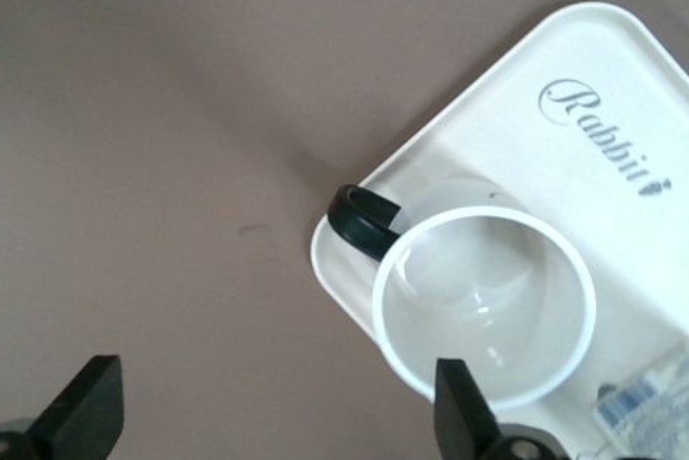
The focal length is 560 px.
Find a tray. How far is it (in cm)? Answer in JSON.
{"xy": [588, 122], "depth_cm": 30.2}
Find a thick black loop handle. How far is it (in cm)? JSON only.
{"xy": [361, 215], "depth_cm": 25.9}
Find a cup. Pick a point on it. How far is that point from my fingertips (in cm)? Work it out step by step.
Where the fingertips would meet: pixel (278, 391), depth ≈ 16.4 cm
Cup: pixel (480, 285), depth ≈ 32.5 cm
Ahead = object depth - fingertip depth = 32.5 - 16.4 = 16.1 cm
Right of the fingertips ≈ 10.7 cm
Down from the fingertips ≈ -0.1 cm
Total distance = √(ahead² + right² + down²) = √(16.1² + 10.7² + (-0.1)²) = 19.3 cm
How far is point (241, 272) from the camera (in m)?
0.347
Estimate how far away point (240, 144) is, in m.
0.332
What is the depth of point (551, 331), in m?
0.263
